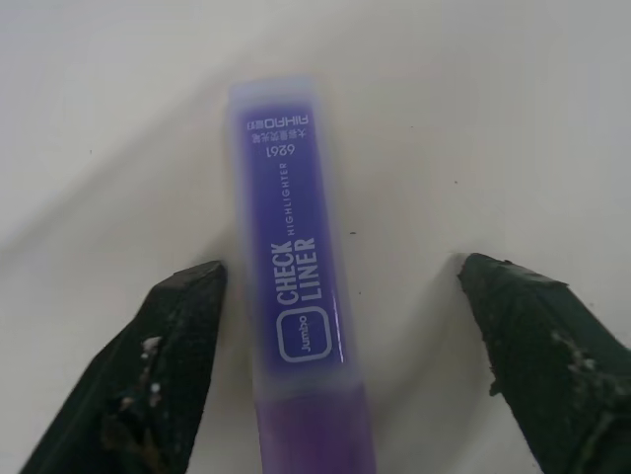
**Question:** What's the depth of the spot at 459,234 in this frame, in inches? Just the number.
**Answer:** 4.1

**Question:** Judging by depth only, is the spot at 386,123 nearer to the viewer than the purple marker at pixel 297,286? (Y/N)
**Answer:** N.

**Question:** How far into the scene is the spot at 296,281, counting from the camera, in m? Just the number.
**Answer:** 0.089

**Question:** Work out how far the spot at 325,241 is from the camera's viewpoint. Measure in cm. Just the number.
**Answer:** 9.2

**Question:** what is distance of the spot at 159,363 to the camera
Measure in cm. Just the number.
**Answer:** 6.3

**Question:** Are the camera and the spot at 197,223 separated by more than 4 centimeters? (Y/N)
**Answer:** Y.

